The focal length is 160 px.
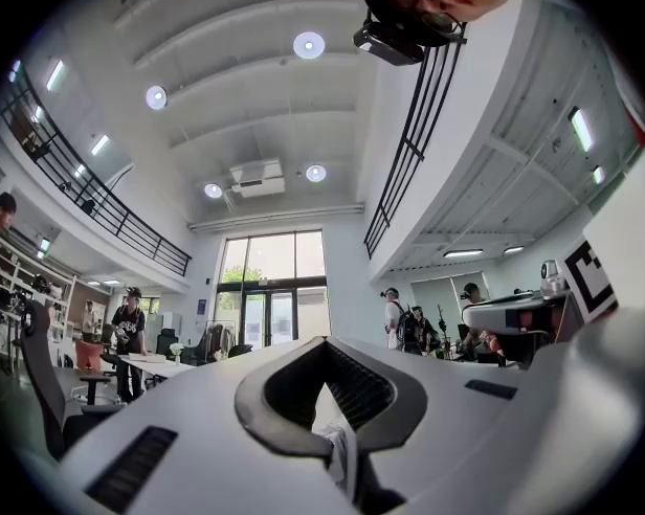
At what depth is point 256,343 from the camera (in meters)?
4.066

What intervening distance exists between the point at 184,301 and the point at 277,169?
17.260 feet

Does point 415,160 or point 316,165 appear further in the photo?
point 316,165

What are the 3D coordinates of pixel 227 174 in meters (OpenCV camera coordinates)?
(-3.353, -2.957, 4.728)

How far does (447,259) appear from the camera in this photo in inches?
160.56

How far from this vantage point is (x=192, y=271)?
15.398 ft

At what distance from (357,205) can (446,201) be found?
3330 mm

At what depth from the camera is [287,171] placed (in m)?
4.946

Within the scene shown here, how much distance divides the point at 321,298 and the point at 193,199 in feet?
20.116

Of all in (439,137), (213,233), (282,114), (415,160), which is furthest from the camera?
(213,233)

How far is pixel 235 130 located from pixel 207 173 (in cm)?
192.9

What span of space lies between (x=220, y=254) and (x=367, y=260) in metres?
5.044

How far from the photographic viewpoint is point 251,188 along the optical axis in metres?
4.483

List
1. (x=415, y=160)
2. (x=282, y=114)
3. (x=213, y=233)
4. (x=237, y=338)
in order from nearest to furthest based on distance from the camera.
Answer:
(x=415, y=160)
(x=282, y=114)
(x=237, y=338)
(x=213, y=233)

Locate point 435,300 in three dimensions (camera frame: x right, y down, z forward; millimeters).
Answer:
(3514, 1358, 4232)

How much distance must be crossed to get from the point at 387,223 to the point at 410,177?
119.9cm

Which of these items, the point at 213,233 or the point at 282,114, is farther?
the point at 213,233

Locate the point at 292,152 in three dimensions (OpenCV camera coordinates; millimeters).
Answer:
(-939, -3322, 4395)

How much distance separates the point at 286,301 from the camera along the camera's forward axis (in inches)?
180.74

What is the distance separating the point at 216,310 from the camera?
442.6cm

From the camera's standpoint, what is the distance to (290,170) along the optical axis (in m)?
4.935

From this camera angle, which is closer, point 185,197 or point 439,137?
point 439,137

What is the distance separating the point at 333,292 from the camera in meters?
4.464
